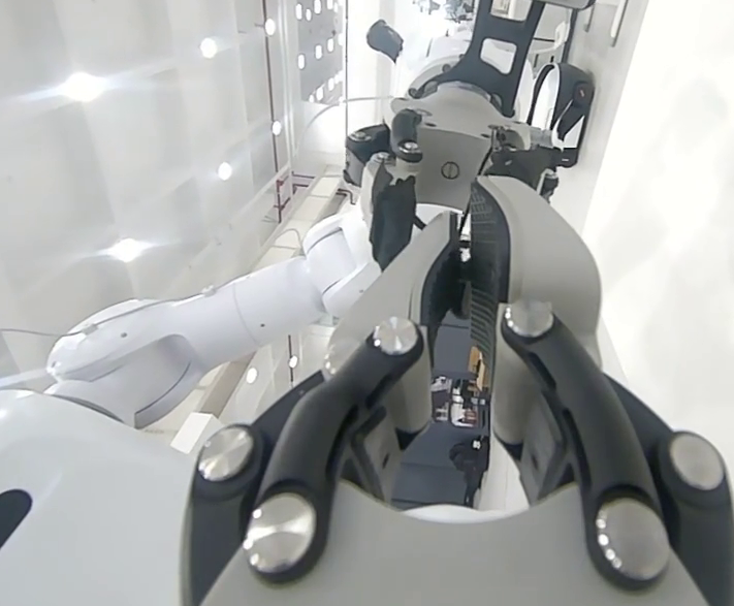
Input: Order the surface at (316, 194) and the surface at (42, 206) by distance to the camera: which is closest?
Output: surface at (42, 206)
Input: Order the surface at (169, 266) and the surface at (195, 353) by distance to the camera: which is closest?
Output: surface at (195, 353)
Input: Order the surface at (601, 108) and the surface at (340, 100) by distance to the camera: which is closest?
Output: surface at (601, 108)
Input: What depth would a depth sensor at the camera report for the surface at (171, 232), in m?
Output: 5.91
